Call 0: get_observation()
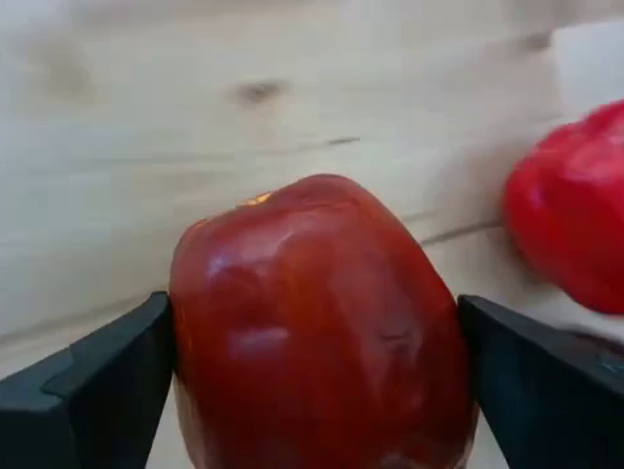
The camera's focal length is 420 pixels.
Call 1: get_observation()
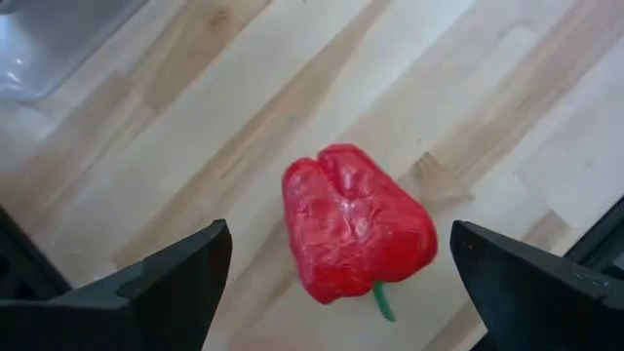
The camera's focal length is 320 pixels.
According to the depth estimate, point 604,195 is 18.4 cm from the camera.
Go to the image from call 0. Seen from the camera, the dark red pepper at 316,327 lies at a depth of 8.3 cm.
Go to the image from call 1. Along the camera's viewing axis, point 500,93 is 19.0 cm out.
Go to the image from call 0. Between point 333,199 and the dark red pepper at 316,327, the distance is 3.0 cm.
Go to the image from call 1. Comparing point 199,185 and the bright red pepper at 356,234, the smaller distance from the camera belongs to the bright red pepper at 356,234.
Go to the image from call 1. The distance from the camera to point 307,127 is 19.6 cm.
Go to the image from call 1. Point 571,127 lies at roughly 18.7 cm from the camera.
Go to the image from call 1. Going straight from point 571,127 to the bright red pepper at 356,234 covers 15.8 cm.
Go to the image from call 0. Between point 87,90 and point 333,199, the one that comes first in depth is point 333,199.
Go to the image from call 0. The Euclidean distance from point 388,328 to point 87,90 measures 14.9 cm.
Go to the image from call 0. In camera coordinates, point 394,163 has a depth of 19.9 cm.
